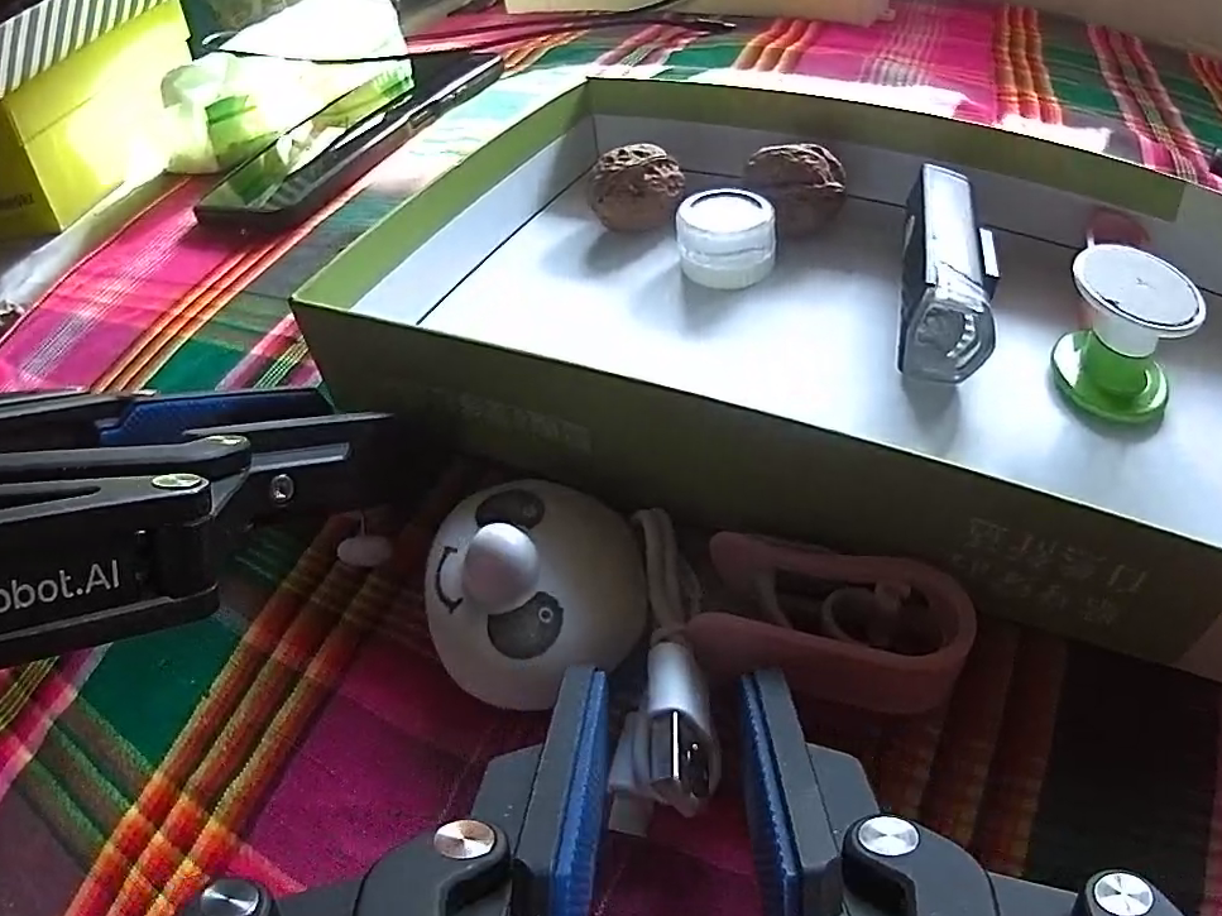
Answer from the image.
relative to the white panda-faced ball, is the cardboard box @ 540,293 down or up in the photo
up
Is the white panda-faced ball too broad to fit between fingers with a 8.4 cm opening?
no
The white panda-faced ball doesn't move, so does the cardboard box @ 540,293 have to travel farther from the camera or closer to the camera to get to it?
closer
